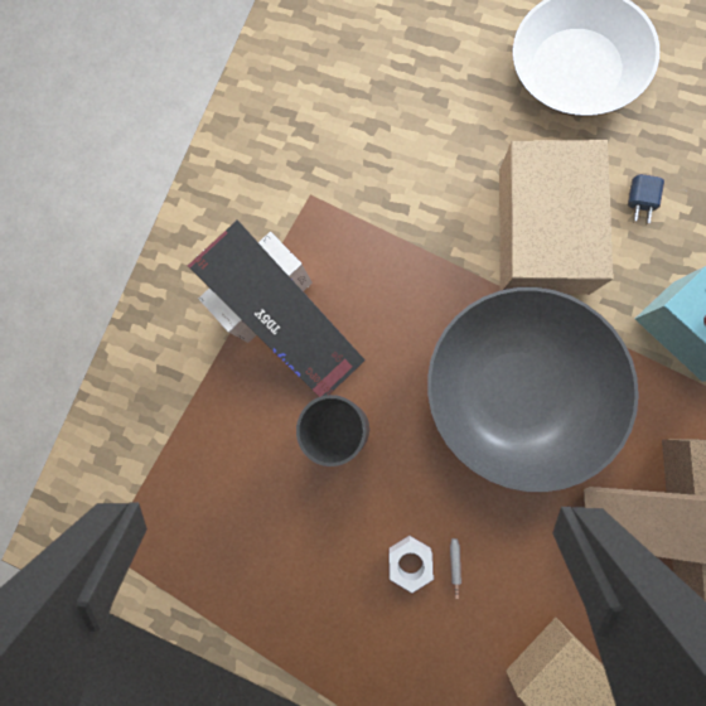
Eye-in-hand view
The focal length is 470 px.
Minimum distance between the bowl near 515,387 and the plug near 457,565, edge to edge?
75 millimetres.
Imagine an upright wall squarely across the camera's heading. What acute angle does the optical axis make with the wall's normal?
80 degrees.
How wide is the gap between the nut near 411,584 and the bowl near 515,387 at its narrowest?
89 millimetres.
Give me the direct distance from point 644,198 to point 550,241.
127 millimetres.
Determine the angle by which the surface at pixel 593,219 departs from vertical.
90 degrees.
